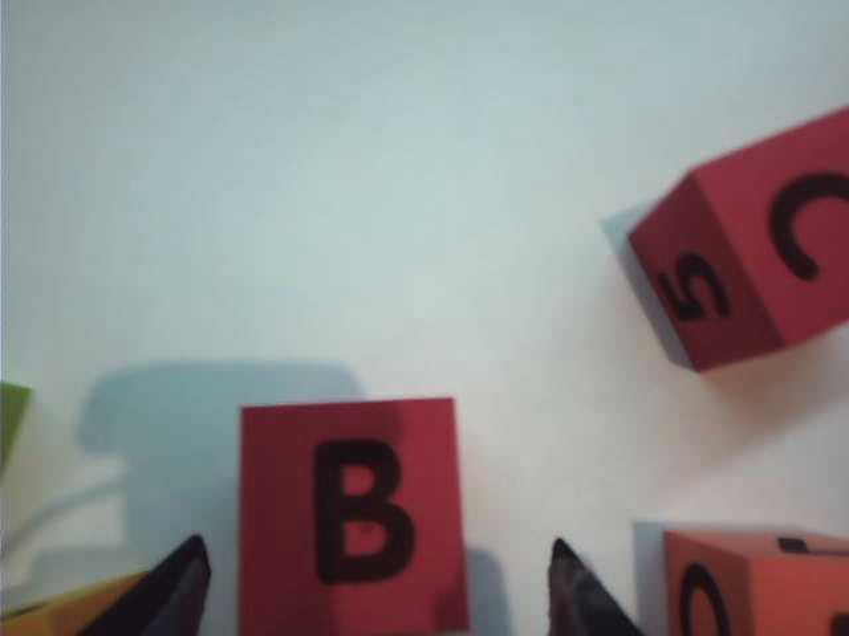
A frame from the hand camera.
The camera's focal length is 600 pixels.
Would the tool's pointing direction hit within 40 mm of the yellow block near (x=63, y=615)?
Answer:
No
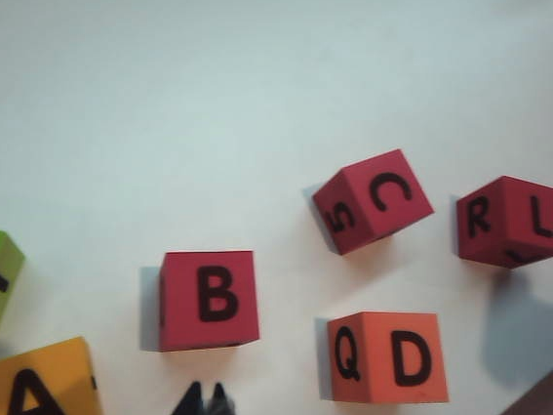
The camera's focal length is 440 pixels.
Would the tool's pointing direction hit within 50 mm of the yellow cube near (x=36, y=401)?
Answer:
No
